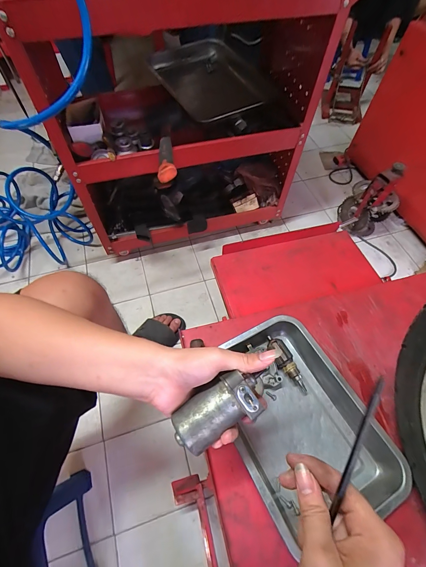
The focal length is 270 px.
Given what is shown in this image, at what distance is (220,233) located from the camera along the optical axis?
43.72 inches

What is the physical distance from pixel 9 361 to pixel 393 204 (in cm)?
118.0

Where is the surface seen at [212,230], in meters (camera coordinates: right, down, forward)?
(-0.002, -0.205, 1.051)

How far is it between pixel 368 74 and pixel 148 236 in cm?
147.6

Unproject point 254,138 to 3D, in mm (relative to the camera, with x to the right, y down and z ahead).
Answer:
(115, -403, 758)

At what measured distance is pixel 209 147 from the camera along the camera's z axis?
73.5 cm

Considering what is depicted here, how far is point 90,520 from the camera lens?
64.2 centimetres

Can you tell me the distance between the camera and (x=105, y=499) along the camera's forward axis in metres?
0.667

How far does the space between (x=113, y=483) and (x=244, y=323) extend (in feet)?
1.764

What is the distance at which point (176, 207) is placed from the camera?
1.054 meters

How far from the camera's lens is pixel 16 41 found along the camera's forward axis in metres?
0.461

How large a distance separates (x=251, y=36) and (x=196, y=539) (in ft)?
7.107

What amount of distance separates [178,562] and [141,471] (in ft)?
0.641

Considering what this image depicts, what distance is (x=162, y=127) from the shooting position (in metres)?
0.781

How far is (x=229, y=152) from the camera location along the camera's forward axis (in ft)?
2.517

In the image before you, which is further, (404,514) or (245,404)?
(404,514)

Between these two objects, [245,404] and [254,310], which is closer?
[245,404]

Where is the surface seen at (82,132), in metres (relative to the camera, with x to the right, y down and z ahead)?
(-0.356, -0.412, 0.744)

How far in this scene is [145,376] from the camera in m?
0.287

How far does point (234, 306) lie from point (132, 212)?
0.683 metres

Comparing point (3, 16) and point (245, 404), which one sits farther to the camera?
point (3, 16)

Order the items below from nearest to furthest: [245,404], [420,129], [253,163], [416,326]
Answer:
[245,404], [416,326], [253,163], [420,129]

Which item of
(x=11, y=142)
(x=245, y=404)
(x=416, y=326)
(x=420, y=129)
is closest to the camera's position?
(x=245, y=404)
